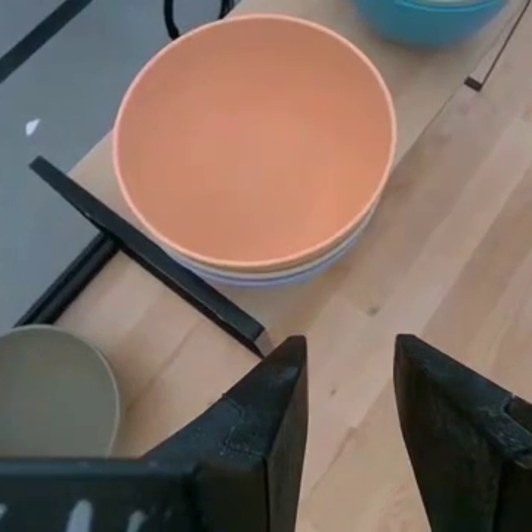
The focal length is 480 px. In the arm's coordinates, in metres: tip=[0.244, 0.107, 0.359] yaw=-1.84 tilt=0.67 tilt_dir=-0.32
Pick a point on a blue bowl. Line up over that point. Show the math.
Blue bowl: pixel (420, 24)
Going straight down, the gripper lands at: (309, 411)
Offset right in the image: about 0.072 m
Offset up in the image: about 0.258 m
Image right, in the arm's axes = (cos(yaw), sin(yaw)) = (cos(-1.84), sin(-1.84)) = (-0.266, -0.964)
Image up, in the arm's axes = (-sin(yaw), cos(yaw)) = (0.964, -0.266)
Move = offset right * image right + offset up * image up = 0.072 * (-0.266, -0.964) + 0.258 * (0.964, -0.266) = (0.230, -0.138) m
New position = tip + move = (0.244, 0.107) + (0.230, -0.138) = (0.474, -0.031) m
Length of the move = sqrt(0.230^2 + (-0.138)^2) = 0.268 m
Lined up before the move (within 0.02 m)? 0.268 >= 0.02, so no
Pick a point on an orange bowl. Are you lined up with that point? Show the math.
Orange bowl: pixel (256, 126)
Going straight down, the gripper lands at: (309, 411)
Offset right in the image: about -0.040 m
Offset up in the image: about 0.165 m
Image right, in the arm's axes = (cos(yaw), sin(yaw)) = (cos(-1.84), sin(-1.84)) = (-0.266, -0.964)
Image up, in the arm's axes = (-sin(yaw), cos(yaw)) = (0.964, -0.266)
Move = offset right * image right + offset up * image up = -0.040 * (-0.266, -0.964) + 0.165 * (0.964, -0.266) = (0.170, -0.005) m
New position = tip + move = (0.244, 0.107) + (0.170, -0.005) = (0.414, 0.102) m
Length of the move = sqrt(0.170^2 + (-0.005)^2) = 0.170 m
Lined up (within 0.02 m)? 0.170 >= 0.02, so no
